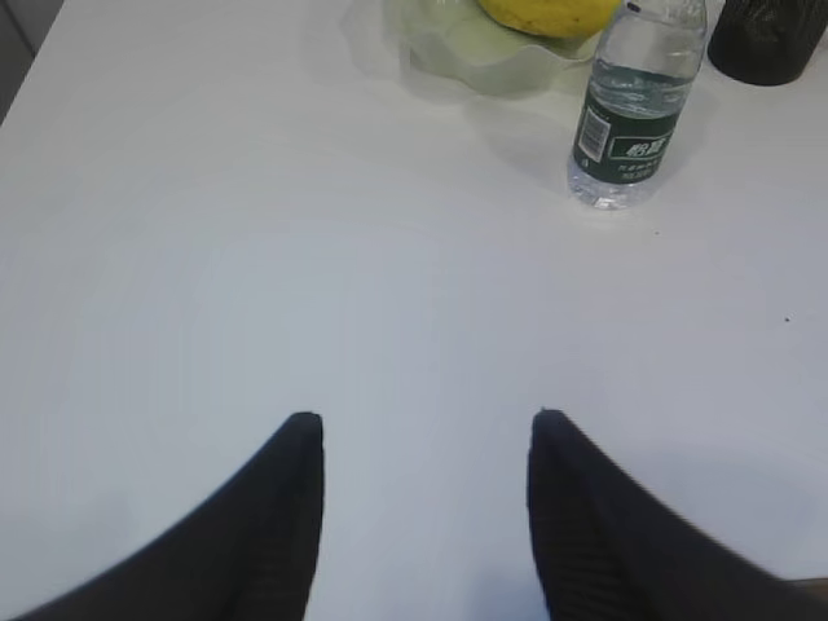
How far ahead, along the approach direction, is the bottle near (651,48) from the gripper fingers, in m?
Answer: 0.277 meters.
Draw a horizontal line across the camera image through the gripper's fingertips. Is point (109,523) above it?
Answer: No.
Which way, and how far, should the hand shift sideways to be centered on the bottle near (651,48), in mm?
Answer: Right: 127 millimeters.
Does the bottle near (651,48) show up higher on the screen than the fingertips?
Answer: Yes.
